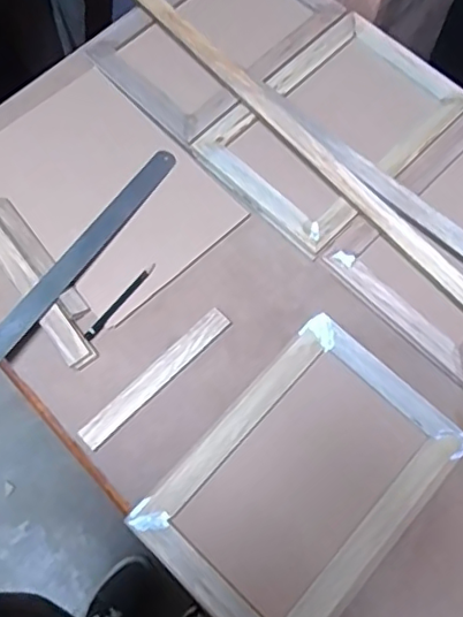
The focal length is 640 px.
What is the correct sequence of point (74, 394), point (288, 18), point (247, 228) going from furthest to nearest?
point (288, 18) → point (247, 228) → point (74, 394)

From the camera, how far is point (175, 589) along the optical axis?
1.288 m

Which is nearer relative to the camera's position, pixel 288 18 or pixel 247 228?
pixel 247 228

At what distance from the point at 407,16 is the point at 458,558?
0.735 metres

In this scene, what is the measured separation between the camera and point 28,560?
4.451 feet

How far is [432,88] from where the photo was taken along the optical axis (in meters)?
0.814

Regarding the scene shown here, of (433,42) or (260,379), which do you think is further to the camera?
(433,42)

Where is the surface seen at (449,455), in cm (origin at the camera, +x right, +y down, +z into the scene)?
(22.4, 15.0, 67.4)

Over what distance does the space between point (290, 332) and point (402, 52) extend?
0.412 meters

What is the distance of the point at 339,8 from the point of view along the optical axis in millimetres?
849

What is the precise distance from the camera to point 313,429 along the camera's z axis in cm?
69.1

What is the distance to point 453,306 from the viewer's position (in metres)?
0.710

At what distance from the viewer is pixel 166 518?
0.647 metres

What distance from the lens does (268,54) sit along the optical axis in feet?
2.734

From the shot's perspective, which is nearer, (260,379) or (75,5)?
(260,379)

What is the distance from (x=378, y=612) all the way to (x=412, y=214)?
0.415 metres

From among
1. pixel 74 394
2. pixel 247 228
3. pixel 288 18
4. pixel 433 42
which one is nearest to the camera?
pixel 74 394

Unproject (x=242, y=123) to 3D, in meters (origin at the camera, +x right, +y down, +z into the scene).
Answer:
(0.014, -0.233, 0.795)

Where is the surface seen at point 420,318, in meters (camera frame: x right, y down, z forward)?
(0.209, 0.010, 0.717)

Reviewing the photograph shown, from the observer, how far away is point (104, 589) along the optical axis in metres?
1.314

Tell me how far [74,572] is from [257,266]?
92.1 cm

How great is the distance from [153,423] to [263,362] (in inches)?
5.35

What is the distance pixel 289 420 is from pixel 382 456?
0.336 ft
